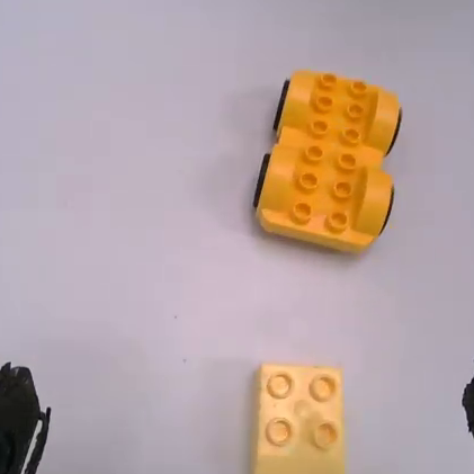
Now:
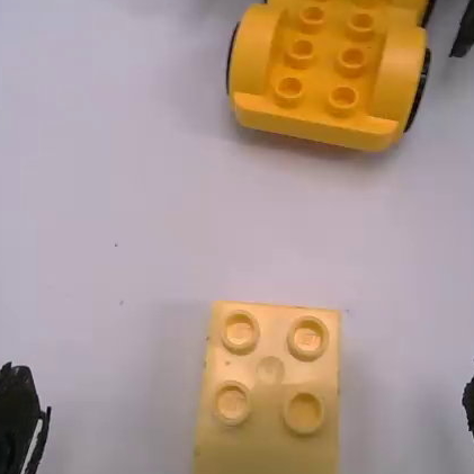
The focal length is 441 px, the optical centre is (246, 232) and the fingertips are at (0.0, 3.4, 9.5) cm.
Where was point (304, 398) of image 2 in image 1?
[325, 426]
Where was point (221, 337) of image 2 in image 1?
[268, 388]
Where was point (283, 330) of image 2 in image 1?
[307, 383]
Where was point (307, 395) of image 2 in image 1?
[327, 425]
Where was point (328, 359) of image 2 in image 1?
[337, 401]
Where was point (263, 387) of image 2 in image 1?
[299, 420]
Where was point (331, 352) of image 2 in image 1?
[339, 396]
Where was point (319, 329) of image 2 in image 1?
[329, 381]
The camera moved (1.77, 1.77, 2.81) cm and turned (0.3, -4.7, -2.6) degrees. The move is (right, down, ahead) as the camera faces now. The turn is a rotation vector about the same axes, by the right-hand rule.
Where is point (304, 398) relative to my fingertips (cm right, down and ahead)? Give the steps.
Same point in image 1: (325, 426)
Lens distortion: small
Without the rotation = (325, 426) rotated by (-0.3, 4.7, 2.6) degrees = (354, 436)
Parallax in x = 354 - 304 = 50 px
Pixels from centre = 354 - 246 = 108 px
Depth = (focal length × move right - pixels from centre × move ahead) / parallax = (441 × 1.77 - 108 × 2.81) / 50 = (780.57 - 303.48) / 50 = 477.09 / 50 = 9.5 cm
Right of the camera = (x - centre x) × depth / focal length = (304 - 246) × 9.5 / 441 = 1.2 cm
Down from the camera = (y - centre y) × depth / focal length = (398 - 232) × 9.5 / 441 = 3.6 cm
Offset = (right, down, depth) - fingertips = (1.2, 3.6, 9.5) - (0.0, 3.4, 9.5) = (1.2, 0.2, 0.0) cm
Between the fingers? yes
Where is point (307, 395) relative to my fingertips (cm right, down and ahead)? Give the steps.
Same point in image 1: (327, 425)
Lens distortion: small
Without the rotation = (327, 425) rotated by (-0.3, 4.7, 2.6) degrees = (356, 436)
Parallax in x = 356 - 307 = 49 px
Pixels from centre = 356 - 246 = 110 px
Depth = (focal length × move right - pixels from centre × move ahead) / parallax = (441 × 1.77 - 110 × 2.81) / 49 = (780.57 - 309.1) / 49 = 471.47 / 49 = 9.6 cm
Right of the camera = (x - centre x) × depth / focal length = (307 - 246) × 9.6 / 441 = 1.3 cm
Down from the camera = (y - centre y) × depth / focal length = (395 - 232) × 9.6 / 441 = 3.5 cm
Offset = (right, down, depth) - fingertips = (1.3, 3.5, 9.6) - (0.0, 3.4, 9.5) = (1.3, 0.1, 0.1) cm
Between the fingers? yes
